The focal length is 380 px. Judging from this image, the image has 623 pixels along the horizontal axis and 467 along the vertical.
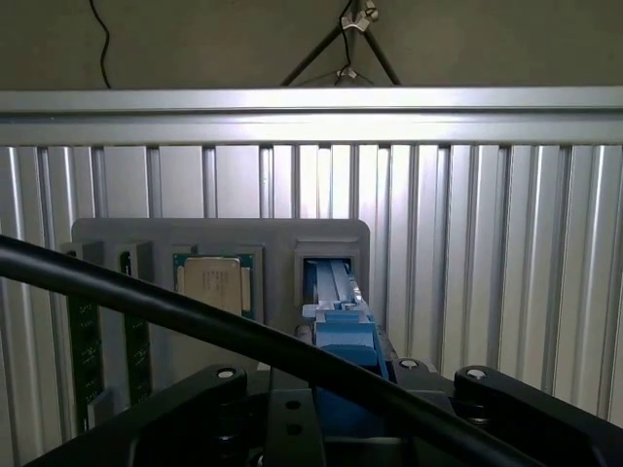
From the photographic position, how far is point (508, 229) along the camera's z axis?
260mm

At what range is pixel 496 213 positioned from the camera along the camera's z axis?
0.853 feet

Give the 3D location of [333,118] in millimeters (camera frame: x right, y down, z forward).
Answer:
(15, -81, 258)

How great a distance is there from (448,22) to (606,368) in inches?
43.52

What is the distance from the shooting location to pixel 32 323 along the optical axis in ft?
0.918

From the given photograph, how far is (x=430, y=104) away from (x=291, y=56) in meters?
0.942

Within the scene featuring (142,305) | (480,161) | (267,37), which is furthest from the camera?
(267,37)

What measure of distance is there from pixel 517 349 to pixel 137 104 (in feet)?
1.031

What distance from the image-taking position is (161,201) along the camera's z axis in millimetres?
267

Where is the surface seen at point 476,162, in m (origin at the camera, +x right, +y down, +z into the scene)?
(0.111, -0.050, 0.257)

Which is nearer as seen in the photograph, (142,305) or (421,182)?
(142,305)

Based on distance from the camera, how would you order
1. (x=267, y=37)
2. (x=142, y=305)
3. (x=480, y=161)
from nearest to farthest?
1. (x=142, y=305)
2. (x=480, y=161)
3. (x=267, y=37)

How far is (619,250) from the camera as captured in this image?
0.850ft

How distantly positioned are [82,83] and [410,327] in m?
1.226

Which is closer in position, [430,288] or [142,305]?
[142,305]

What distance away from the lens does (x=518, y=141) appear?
254 millimetres

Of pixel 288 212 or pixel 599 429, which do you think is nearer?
pixel 599 429

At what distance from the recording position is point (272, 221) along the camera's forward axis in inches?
10.21

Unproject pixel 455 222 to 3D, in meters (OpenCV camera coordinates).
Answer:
(0.098, -0.010, 0.261)

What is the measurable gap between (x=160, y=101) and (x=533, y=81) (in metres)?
1.177

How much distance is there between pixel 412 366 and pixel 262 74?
1.109 meters

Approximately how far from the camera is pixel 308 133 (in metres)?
0.258

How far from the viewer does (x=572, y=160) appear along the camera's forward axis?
254 mm
